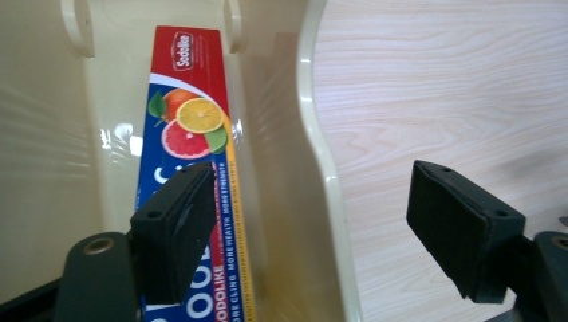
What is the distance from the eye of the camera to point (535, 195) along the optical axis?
16.17 inches

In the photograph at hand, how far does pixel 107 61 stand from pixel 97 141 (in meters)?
0.075

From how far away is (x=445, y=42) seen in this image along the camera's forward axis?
38.2 centimetres

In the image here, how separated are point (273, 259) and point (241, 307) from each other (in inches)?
4.96

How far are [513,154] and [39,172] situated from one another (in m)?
0.521

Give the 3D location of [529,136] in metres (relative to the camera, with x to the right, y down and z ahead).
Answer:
(0.355, -0.036, 0.416)

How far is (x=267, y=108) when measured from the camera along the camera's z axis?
222 millimetres

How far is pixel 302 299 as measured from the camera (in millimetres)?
201

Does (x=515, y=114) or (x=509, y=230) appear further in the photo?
(x=515, y=114)

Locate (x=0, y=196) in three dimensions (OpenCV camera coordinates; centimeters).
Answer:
(-13.3, 1.7, 13.5)

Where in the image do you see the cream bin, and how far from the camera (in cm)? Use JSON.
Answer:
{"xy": [315, 133], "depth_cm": 16.2}

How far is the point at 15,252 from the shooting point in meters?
0.139

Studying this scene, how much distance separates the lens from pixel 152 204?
73 millimetres

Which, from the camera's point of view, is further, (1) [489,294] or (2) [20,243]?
(2) [20,243]

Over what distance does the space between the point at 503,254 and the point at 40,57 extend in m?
0.263

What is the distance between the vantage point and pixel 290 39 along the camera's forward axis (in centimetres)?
16.9

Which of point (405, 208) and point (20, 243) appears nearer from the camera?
point (20, 243)

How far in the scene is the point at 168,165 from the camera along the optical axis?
6.61 inches
